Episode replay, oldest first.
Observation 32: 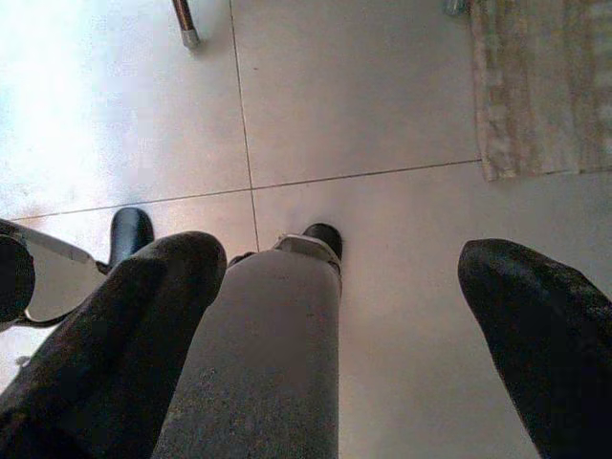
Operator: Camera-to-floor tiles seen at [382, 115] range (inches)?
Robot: 23.1
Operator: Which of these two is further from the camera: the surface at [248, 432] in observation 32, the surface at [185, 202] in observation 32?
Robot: surface at [185, 202] in observation 32
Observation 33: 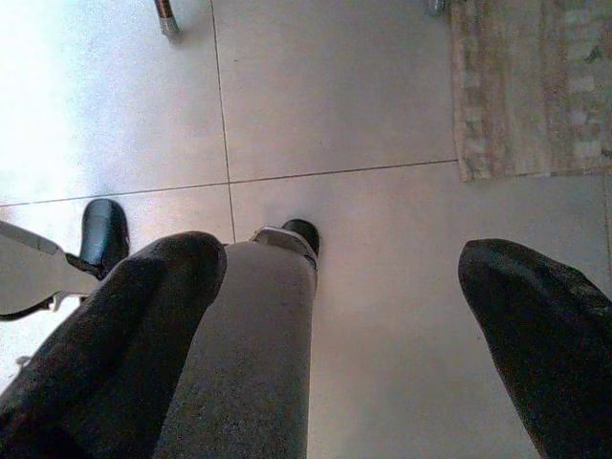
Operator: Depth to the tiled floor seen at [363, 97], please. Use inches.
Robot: 23.1
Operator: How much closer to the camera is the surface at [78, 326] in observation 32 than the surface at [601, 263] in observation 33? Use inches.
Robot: 21.2
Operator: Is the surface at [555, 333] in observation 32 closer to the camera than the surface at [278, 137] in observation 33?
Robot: yes
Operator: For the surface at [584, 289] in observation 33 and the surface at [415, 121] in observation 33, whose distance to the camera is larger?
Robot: surface at [415, 121] in observation 33
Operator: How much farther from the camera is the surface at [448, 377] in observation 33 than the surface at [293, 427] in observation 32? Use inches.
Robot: 20.7
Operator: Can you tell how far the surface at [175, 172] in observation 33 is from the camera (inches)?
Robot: 23.6
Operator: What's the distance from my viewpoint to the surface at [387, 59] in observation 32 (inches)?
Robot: 22.9
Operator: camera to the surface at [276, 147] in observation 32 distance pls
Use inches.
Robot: 23.6
